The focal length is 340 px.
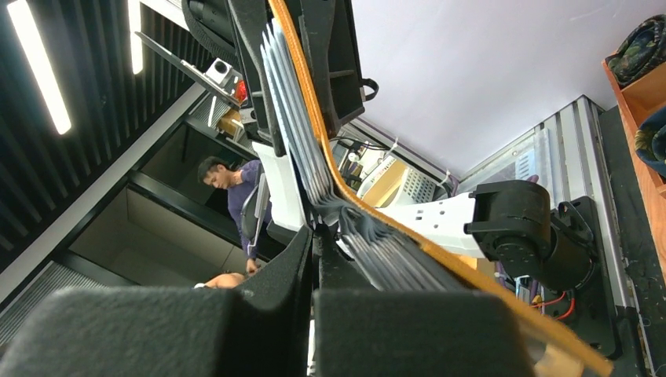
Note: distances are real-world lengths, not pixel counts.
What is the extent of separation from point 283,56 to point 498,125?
1.999ft

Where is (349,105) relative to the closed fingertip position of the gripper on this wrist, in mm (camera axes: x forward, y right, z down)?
(46, 17, -66)

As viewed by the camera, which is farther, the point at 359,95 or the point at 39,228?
the point at 39,228

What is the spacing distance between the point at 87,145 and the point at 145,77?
912mm

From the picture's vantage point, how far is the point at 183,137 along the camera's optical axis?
14.565 feet

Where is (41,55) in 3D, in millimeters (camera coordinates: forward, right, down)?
(2116, -1825, -829)

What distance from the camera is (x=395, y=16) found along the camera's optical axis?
55.4cm

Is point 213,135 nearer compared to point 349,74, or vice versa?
point 349,74

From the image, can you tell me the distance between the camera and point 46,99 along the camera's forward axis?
234.8 cm

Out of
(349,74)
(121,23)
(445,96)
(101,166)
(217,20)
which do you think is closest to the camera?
(349,74)

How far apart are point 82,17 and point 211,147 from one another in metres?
2.255

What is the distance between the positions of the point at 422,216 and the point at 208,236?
4.052 meters

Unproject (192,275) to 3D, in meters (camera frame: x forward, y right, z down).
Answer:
(4.276, -1.741, 1.128)

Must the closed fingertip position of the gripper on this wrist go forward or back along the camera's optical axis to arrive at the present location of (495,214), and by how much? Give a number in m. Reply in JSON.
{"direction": "forward", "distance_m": 0.202}

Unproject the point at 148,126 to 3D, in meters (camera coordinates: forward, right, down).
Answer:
(4.087, -2.203, -0.735)

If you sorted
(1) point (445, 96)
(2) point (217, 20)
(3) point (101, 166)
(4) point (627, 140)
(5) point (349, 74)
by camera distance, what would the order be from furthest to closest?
(3) point (101, 166)
(1) point (445, 96)
(4) point (627, 140)
(2) point (217, 20)
(5) point (349, 74)

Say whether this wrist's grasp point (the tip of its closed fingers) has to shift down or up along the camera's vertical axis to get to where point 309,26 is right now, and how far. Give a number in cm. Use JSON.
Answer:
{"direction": "up", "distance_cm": 9.3}

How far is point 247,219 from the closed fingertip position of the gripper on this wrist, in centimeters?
48.2

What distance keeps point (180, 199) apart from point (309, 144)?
426.4 cm

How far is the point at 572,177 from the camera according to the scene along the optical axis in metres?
0.475

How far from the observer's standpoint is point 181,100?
429.1 cm

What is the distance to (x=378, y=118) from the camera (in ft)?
2.374

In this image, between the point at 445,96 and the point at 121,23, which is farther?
the point at 121,23

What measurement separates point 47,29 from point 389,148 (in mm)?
2628

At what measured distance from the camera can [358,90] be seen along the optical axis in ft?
0.647

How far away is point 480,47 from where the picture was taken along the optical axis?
544 mm

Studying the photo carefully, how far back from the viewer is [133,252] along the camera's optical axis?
4.115 metres
